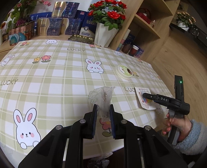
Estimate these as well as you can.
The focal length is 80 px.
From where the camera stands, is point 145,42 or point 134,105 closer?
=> point 134,105
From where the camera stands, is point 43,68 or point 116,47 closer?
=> point 43,68
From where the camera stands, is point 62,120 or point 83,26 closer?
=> point 62,120
